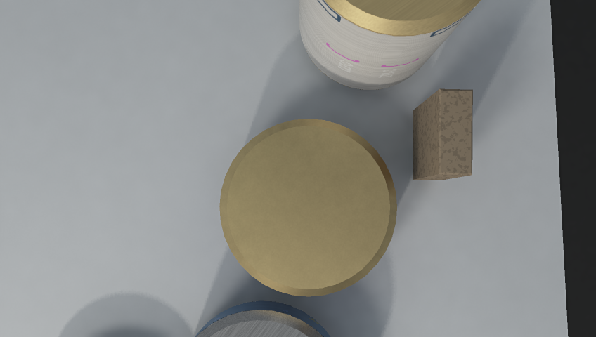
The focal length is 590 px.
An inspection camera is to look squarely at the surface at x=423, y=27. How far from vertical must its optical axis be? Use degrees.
45 deg.
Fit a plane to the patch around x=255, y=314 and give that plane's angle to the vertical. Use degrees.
45 deg.
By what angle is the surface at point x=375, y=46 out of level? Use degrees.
90 deg.
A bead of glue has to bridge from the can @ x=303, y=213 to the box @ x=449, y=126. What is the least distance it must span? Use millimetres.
15 mm.
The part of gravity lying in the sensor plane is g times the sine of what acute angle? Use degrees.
3 deg.
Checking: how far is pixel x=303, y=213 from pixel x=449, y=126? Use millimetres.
78 mm.
